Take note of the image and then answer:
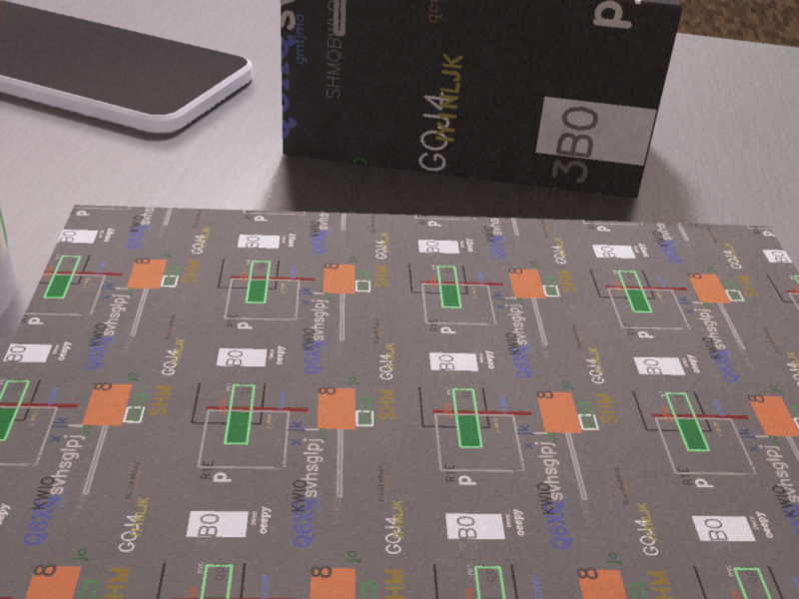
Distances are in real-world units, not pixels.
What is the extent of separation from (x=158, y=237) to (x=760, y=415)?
17.7 centimetres

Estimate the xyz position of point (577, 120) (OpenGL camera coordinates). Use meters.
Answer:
(0.065, 0.065, -0.349)

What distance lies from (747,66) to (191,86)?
27.4 centimetres

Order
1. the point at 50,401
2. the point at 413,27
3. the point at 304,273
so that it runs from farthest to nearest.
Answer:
the point at 413,27 > the point at 304,273 > the point at 50,401

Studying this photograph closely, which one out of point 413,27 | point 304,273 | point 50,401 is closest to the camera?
point 50,401

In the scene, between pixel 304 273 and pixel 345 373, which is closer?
pixel 345 373

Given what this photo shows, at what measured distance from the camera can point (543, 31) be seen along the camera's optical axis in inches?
13.05

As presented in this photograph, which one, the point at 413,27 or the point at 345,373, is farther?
the point at 413,27

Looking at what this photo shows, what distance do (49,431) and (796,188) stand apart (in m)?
0.29

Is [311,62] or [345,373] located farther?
[311,62]

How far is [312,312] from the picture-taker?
0.26 meters

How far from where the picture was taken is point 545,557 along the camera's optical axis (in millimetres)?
200

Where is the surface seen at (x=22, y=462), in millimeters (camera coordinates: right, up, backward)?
(-84, -36, -212)

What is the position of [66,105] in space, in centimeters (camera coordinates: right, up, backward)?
(-13.6, 8.0, -39.2)

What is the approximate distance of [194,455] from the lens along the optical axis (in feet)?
0.71

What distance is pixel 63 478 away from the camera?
20.9cm

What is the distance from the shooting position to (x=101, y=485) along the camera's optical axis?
0.21m

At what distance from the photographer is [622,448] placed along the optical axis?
8.95 inches

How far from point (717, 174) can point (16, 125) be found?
11.09 inches

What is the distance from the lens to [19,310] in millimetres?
287

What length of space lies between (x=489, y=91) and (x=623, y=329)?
0.12 metres

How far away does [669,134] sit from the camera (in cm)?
41.1
